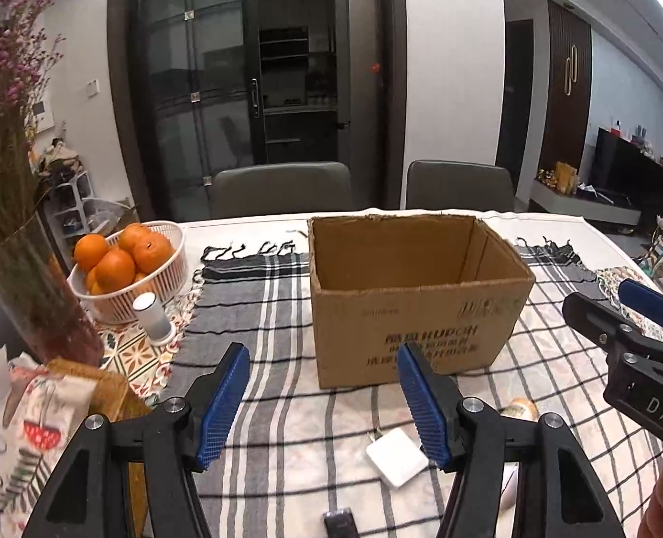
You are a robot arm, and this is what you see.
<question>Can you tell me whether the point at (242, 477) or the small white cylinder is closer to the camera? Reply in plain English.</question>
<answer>Out of the point at (242, 477) and the small white cylinder, closest to the camera is the point at (242, 477).</answer>
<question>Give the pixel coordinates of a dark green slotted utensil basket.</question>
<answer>This image doesn't seem to have a dark green slotted utensil basket in it.</answer>
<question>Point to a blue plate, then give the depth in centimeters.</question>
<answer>This image doesn't seem to have a blue plate in it.</answer>
